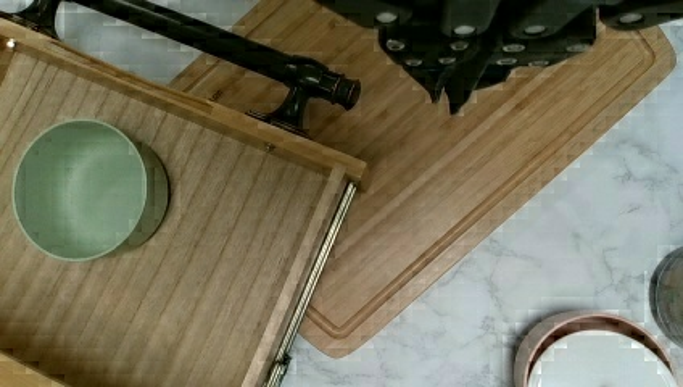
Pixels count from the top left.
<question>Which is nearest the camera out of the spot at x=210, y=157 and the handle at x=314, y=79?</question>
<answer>The handle at x=314, y=79</answer>
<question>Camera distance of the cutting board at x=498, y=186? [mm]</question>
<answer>Approximately 432 mm</answer>
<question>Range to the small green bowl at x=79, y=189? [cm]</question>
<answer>Approximately 43.0 cm</answer>
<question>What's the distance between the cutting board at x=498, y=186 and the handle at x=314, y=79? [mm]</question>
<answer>Approximately 184 mm</answer>
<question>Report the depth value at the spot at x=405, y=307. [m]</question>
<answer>Approximately 0.426 m</answer>
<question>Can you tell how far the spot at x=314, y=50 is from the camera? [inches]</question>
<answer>Approximately 18.0 in</answer>
